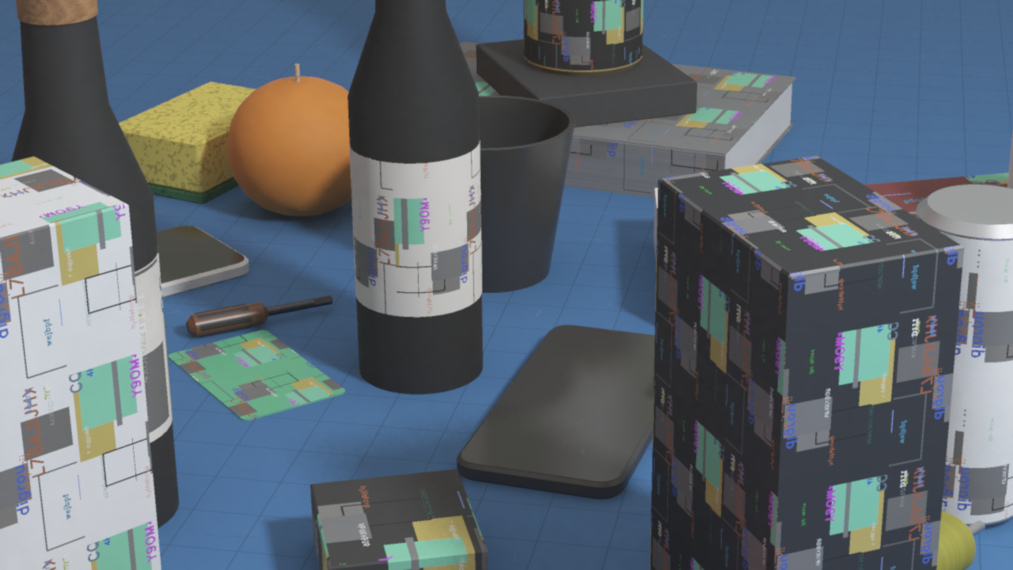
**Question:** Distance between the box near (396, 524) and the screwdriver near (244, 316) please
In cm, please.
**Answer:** 25.7

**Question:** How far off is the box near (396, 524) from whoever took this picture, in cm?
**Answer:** 77.7

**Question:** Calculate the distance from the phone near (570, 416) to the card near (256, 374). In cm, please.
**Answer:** 16.2

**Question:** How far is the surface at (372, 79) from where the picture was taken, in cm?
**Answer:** 89.3

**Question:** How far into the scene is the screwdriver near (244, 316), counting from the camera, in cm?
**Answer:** 100.6

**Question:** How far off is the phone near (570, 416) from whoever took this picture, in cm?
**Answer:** 90.0

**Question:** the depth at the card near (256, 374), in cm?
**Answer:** 96.1

